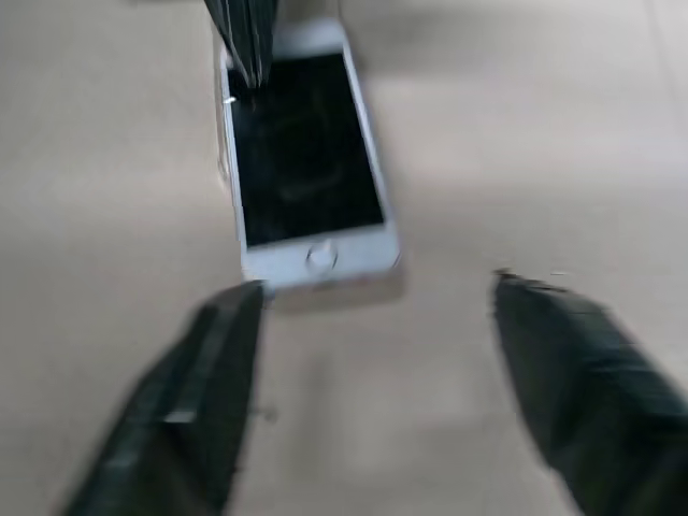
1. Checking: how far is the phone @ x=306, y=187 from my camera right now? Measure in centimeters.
16.1cm
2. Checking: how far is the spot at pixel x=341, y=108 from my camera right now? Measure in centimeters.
17.2cm
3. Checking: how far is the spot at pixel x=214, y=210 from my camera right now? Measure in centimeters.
16.5cm
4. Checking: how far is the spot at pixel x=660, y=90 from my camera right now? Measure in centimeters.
20.6cm
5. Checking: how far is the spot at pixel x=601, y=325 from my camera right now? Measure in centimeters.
7.1cm
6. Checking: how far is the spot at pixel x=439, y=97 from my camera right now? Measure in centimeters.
19.0cm
